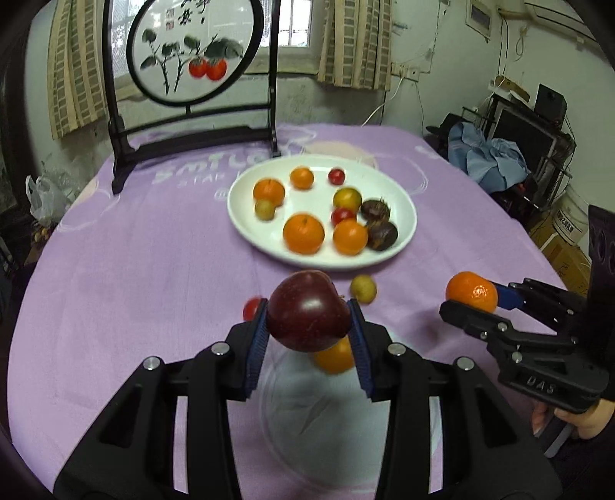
To bring the camera into contact with one of the pale fruit at pixel (362, 289) or the dark red apple, which needs less travel?
the dark red apple
A robot reported the small orange fruit at pixel (333, 356) as the more distant object compared with the dark red apple. Was that report accurate?
yes
Reading the image from its right edge, does the mandarin at pixel (472, 291) come later than the dark red apple?
no
To tow the mandarin at pixel (472, 291) toward the nearer side edge of the picture, do you pull it right?
yes
